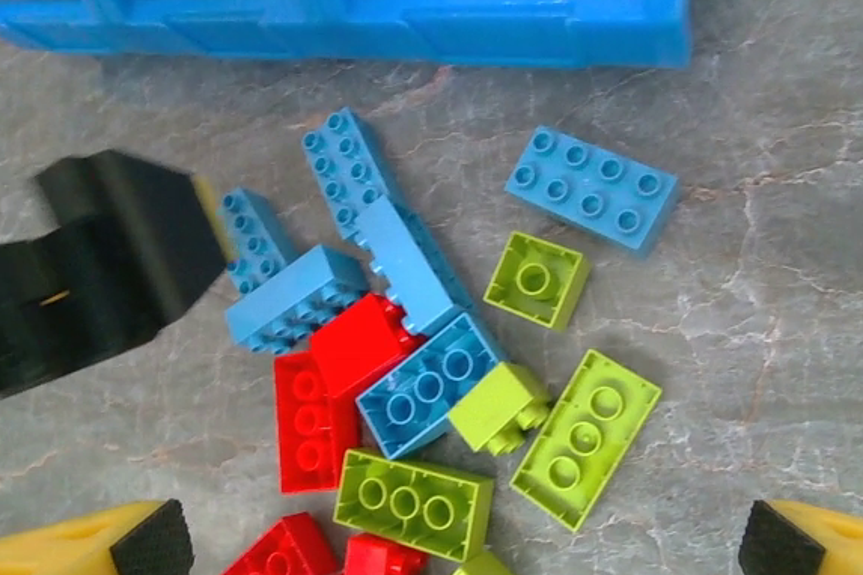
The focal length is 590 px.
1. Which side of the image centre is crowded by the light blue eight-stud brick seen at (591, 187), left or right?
right
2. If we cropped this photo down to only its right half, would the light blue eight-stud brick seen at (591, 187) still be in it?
yes
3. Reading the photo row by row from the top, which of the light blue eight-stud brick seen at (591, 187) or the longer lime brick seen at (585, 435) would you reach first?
the light blue eight-stud brick
